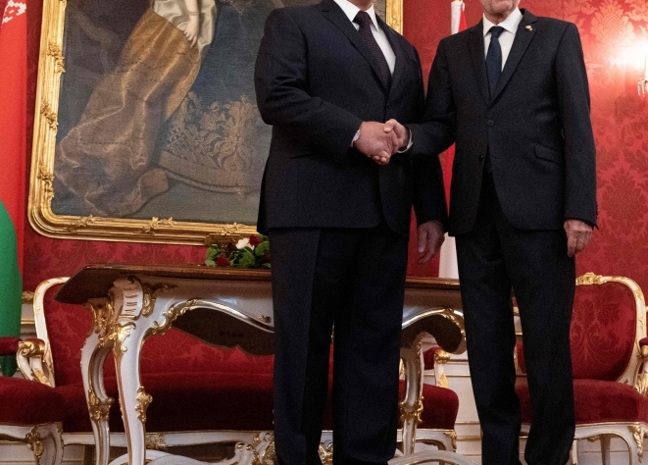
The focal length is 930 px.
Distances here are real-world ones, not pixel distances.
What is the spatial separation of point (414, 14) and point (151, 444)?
112 inches

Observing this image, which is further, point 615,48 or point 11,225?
point 615,48

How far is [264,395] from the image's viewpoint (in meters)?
3.70

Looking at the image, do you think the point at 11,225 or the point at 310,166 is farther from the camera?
the point at 11,225

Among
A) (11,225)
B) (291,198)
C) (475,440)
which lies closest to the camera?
(291,198)

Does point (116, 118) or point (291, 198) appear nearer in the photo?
point (291, 198)

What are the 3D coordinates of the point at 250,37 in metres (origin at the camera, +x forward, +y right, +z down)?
(4.89, -0.39, -1.02)

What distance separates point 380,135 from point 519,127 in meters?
0.41

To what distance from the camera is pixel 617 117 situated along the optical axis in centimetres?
542

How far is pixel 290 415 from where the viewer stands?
2.48 metres

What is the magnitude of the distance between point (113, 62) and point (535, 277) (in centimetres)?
292

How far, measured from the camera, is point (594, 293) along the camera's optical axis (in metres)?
4.35

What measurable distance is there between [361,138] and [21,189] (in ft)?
7.45

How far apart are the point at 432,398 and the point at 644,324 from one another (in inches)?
43.4

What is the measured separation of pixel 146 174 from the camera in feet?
15.4

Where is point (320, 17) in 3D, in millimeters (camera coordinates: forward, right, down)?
(2691, -11, -624)

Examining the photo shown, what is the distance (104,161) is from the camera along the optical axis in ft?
15.2

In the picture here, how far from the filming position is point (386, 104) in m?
2.67

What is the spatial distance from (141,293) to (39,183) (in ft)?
6.50

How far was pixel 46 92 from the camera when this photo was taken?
4.59 m

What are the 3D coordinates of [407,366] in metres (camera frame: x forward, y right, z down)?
(3.64, 0.33, 0.53)

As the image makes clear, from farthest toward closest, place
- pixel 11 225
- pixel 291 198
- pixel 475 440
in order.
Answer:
pixel 475 440 → pixel 11 225 → pixel 291 198

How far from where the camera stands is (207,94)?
189 inches
